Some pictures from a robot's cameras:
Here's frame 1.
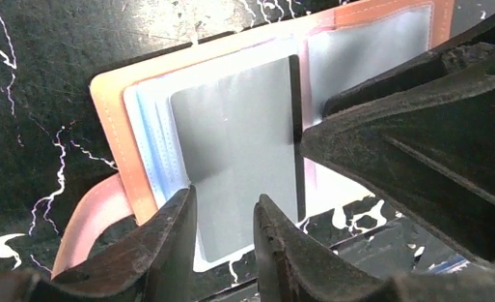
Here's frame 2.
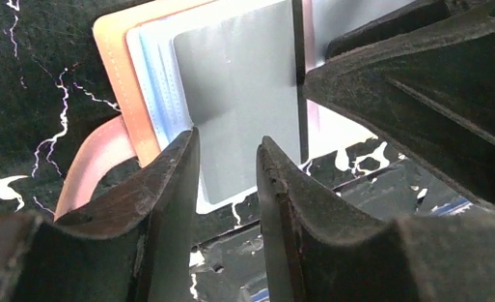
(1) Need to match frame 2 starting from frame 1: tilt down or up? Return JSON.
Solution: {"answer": "down"}
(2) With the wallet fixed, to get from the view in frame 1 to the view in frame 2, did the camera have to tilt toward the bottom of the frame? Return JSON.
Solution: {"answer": "yes"}
